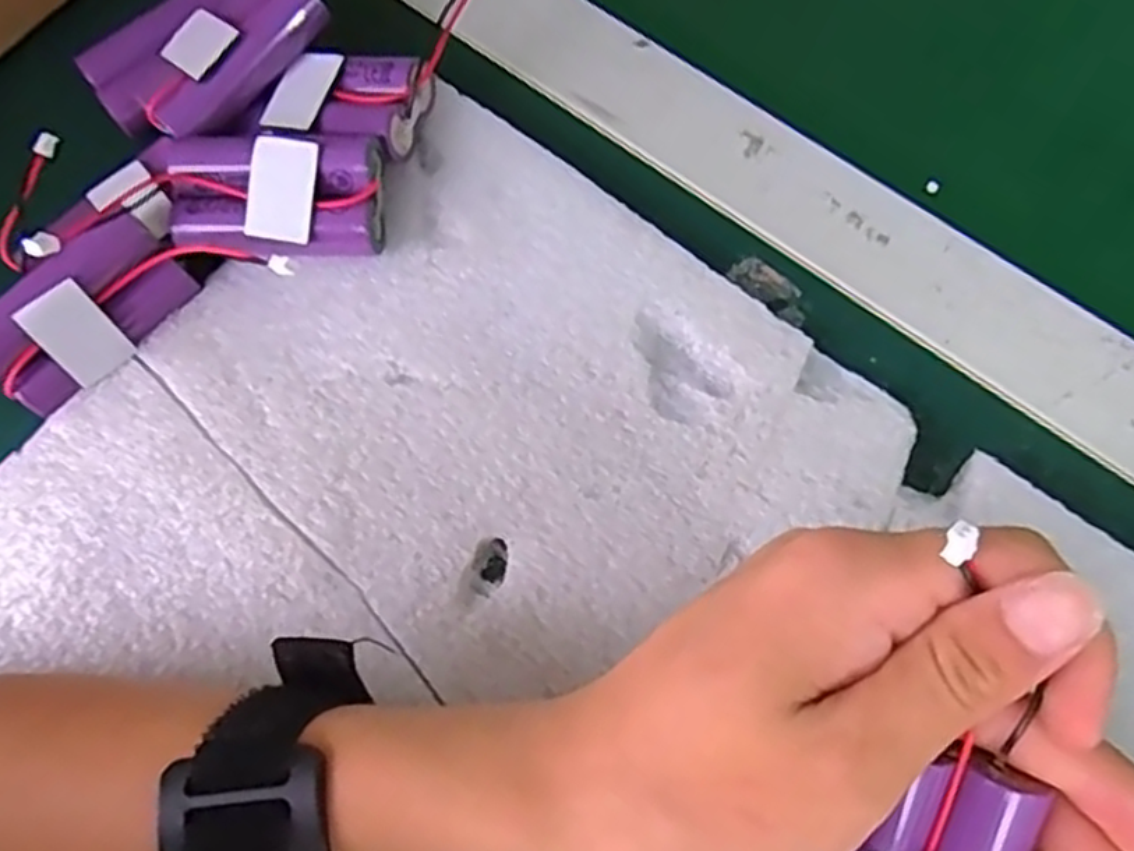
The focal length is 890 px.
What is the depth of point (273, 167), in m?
0.269
